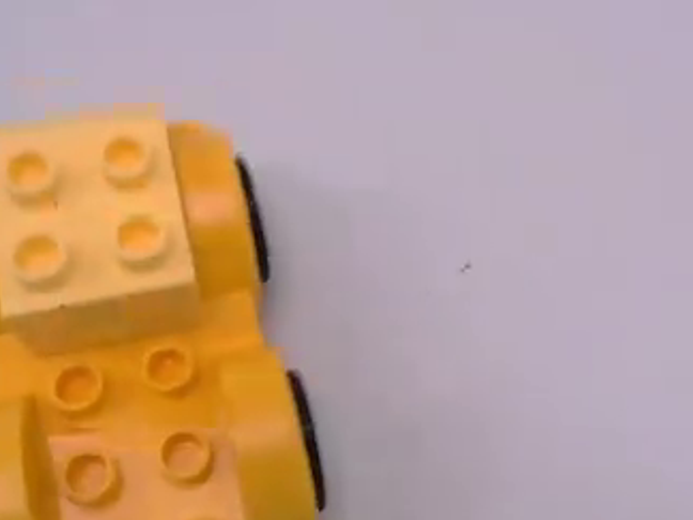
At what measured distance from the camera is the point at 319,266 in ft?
0.607

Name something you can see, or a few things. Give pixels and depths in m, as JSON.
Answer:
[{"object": "pale yellow studded brick", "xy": [88, 225], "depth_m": 0.142}]

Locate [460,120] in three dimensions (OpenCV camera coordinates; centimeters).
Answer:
(2.8, -3.4, 20.7)

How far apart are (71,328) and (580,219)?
0.116 metres

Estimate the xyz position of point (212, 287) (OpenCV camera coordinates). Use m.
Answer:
(-0.024, 0.005, 0.154)

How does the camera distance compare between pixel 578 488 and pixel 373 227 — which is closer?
pixel 578 488

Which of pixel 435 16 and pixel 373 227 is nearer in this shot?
pixel 373 227

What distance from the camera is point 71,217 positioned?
0.143 meters

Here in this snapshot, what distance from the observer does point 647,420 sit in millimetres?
172

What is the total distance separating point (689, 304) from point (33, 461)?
0.458ft

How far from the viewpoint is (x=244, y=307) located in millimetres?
156

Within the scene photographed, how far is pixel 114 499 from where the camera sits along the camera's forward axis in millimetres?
137

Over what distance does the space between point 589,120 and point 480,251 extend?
0.160 feet

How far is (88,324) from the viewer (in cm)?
14.2

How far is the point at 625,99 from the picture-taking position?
21.4cm

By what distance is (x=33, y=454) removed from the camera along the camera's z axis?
0.134 m

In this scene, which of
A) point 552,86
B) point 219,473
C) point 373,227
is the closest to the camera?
point 219,473

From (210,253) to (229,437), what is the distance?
0.035 metres
